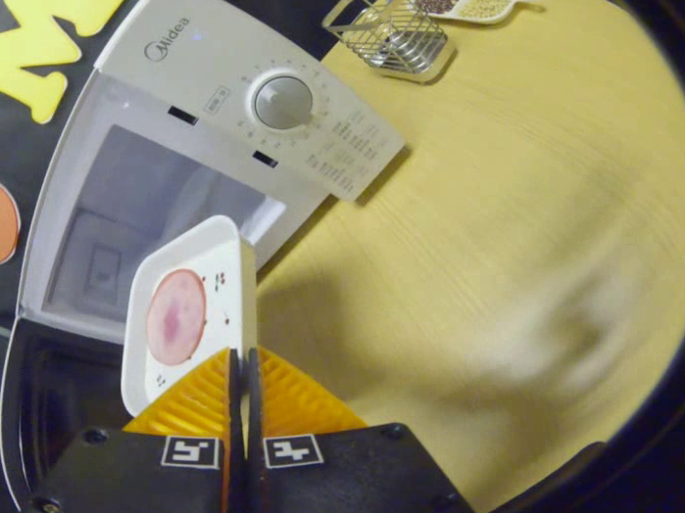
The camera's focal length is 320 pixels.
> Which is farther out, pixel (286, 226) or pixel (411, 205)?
Pixel (286, 226)
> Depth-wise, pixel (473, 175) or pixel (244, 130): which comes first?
Pixel (244, 130)
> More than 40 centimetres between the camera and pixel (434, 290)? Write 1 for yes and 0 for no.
0
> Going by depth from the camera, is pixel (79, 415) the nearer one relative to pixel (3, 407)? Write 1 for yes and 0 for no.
0
